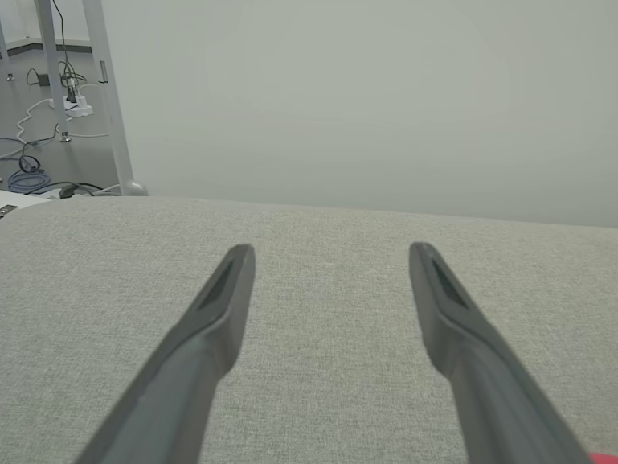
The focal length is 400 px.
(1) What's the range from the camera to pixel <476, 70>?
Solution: 22.8 in.
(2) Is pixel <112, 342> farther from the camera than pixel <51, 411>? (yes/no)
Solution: Yes.
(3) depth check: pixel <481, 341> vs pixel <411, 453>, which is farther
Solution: Pixel <411, 453>.
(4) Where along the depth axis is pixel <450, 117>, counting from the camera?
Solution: 24.5 in.
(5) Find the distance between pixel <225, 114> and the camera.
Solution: 25.5 in.
